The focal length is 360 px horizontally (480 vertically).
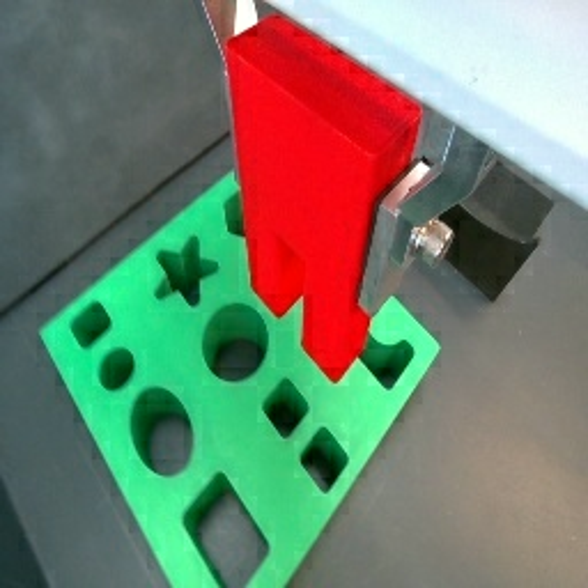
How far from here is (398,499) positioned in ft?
0.96

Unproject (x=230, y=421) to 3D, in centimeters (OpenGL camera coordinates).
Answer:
(-4.1, -6.8, -26.3)

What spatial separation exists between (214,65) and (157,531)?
0.38 m

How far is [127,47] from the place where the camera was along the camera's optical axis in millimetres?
376

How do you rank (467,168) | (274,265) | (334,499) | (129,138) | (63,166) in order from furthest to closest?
1. (129,138)
2. (63,166)
3. (334,499)
4. (274,265)
5. (467,168)

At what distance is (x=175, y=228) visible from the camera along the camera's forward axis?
0.33m

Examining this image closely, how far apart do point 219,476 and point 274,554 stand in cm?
5.6

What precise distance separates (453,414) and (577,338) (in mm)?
156

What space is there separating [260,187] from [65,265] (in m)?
0.31

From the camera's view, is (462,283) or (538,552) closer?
(538,552)

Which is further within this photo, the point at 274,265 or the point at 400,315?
the point at 400,315

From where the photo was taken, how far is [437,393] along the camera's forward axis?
0.33m

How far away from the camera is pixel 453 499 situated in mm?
295

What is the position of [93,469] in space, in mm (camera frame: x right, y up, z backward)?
(-159, -106, -291)

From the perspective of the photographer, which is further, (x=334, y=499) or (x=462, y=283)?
(x=462, y=283)

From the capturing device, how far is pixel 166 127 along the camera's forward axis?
1.333 ft

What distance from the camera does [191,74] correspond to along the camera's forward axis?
41.5cm

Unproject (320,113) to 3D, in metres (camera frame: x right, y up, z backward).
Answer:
(0.010, 0.041, -0.106)

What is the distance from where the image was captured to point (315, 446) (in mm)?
291

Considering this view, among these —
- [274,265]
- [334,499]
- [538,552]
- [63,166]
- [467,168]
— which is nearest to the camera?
[467,168]

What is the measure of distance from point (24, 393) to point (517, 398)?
44.7 cm

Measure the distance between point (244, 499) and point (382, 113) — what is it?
206 millimetres

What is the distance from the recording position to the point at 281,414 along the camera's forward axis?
0.31m
